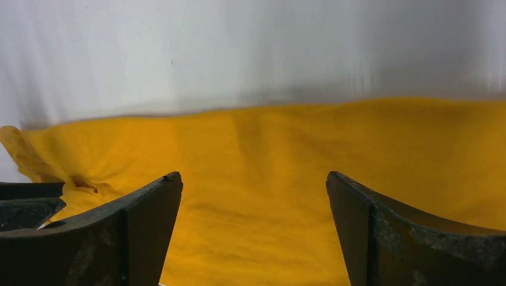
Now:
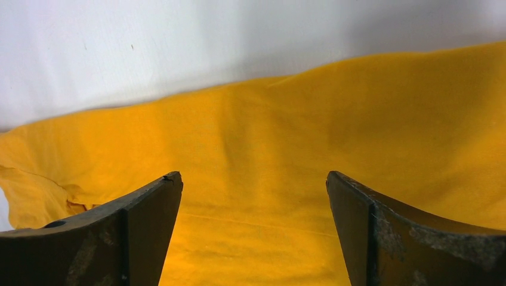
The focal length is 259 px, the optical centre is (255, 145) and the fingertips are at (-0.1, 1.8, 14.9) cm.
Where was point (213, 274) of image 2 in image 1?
[235, 275]
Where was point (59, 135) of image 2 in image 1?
[86, 137]
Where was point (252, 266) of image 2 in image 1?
[272, 271]
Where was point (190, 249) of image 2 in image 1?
[214, 251]
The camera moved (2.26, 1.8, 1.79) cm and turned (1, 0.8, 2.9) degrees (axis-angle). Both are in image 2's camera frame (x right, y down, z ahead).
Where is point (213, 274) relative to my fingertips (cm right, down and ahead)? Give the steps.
Same point in image 1: (235, 275)
Lens distortion: small
Corrected for the turn = (235, 275) rotated by (-1, -0.8, -2.9) degrees = (238, 282)
Disparity in x = 238 − 213 = 25 px
Pixels from centre = 238 − 255 = -17 px
Depth = (focal length × move right − pixels from centre × move ahead) ÷ disparity = (259 × 2.26 − (-17) × 1.79) ÷ 25 = (585.34 − (-30.43)) ÷ 25 = 615.77 ÷ 25 = 24.6 cm
Right of the camera = (x − centre x) × depth ÷ focal length = (213 − 255) × 24.6 ÷ 259 = -4.0 cm
Down from the camera = (y − centre y) × depth ÷ focal length = (274 − 145) × 24.6 ÷ 259 = 12.3 cm
Offset = (right, down, depth) − fingertips = (-4.0, 12.3, 24.6) − (-0.1, 1.8, 14.9) = (-3.9, 10.5, 9.7) cm
If I closed now, would that point be between the fingertips? no
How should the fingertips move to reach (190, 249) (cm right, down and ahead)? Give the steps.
Same point in image 1: (214, 251)
Lens distortion: small
Corrected for the turn = (214, 251) rotated by (-1, -0.8, -2.9) degrees = (216, 259)
Disparity in x = 216 − 190 = 26 px
Pixels from centre = 216 − 255 = -39 px
Depth = (focal length × move right − pixels from centre × move ahead) ÷ disparity = (259 × 2.26 − (-39) × 1.79) ÷ 26 = (585.34 − (-69.81)) ÷ 26 = 655.15 ÷ 26 = 25.2 cm
Right of the camera = (x − centre x) × depth ÷ focal length = (190 − 255) × 25.2 ÷ 259 = -6.3 cm
Down from the camera = (y − centre y) × depth ÷ focal length = (249 − 145) × 25.2 ÷ 259 = 10.1 cm
Offset = (right, down, depth) − fingertips = (-6.3, 10.1, 25.2) − (-0.1, 1.8, 14.9) = (-6.2, 8.3, 10.3) cm
If I closed now, would that point be between the fingertips? no
